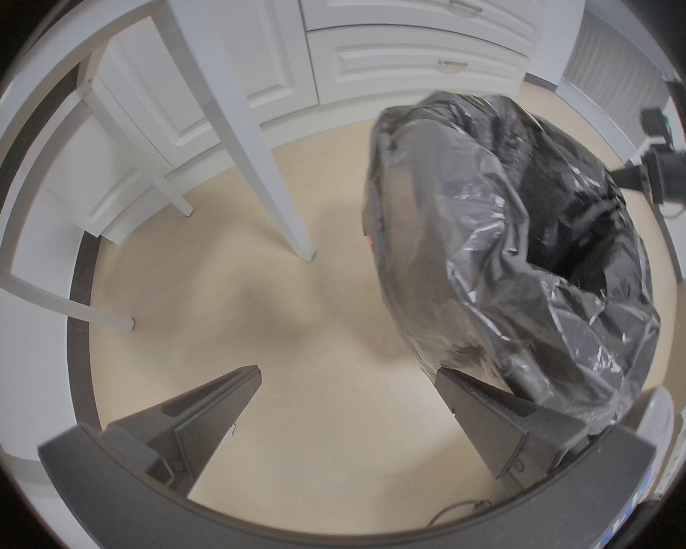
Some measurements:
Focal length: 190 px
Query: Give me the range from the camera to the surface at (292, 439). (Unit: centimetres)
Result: 23.6 cm
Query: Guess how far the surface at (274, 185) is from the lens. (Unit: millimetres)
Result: 175 mm
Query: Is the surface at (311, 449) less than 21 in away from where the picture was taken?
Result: yes
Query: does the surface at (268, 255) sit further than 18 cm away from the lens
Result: yes
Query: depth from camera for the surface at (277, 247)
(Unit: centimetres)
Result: 34.8 cm
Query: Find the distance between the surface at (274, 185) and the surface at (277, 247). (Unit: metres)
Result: 0.185 m
